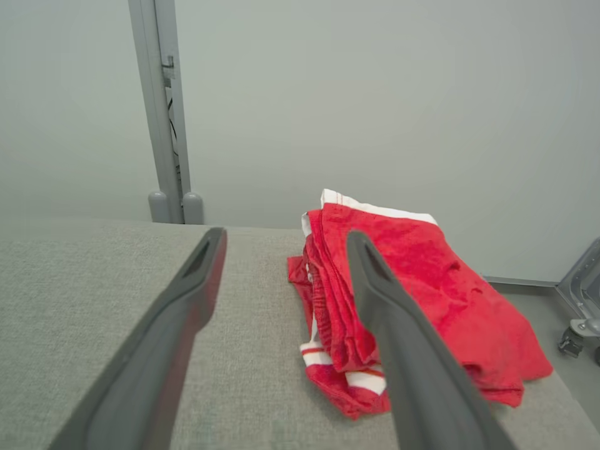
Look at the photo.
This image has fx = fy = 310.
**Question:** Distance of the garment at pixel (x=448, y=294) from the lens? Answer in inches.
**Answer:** I'd estimate 10.8 in.

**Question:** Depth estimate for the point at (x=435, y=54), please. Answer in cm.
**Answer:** The point at (x=435, y=54) sits about 50.9 cm away.

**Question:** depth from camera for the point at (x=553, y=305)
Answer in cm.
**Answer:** Approximately 79.3 cm.

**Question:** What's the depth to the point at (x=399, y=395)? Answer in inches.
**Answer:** 2.6 in from the camera.

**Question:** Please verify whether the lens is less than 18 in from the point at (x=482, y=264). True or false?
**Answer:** false

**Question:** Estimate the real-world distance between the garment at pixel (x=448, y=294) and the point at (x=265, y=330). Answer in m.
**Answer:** 0.164 m or so.

